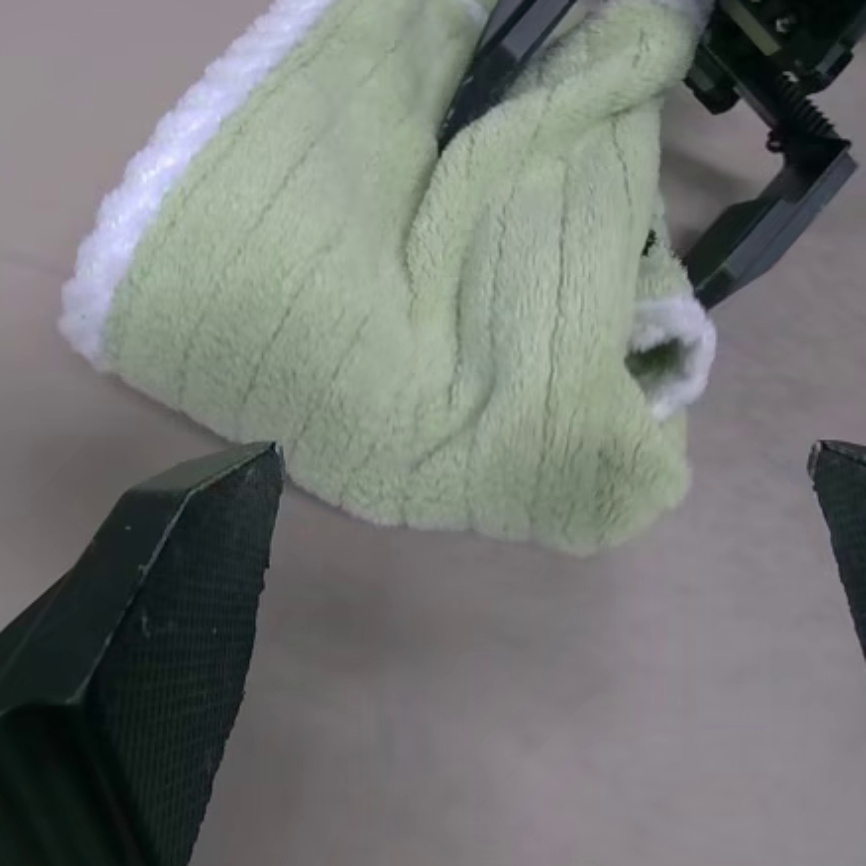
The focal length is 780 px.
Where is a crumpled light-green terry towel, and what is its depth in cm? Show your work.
Pixel: (433, 306)
Edges: (97, 218), (678, 261)
Apparent size = sqrt((678 - 97)**2 + (261 - 218)**2) = 583 px
Actual size ~ 11.9 cm
Depth = focal length * actual size / apparent size = 780 * 11.9 / 583 = 15.9 cm
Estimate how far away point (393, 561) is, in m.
0.14
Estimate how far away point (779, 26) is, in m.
0.18
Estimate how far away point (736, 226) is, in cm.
19.9
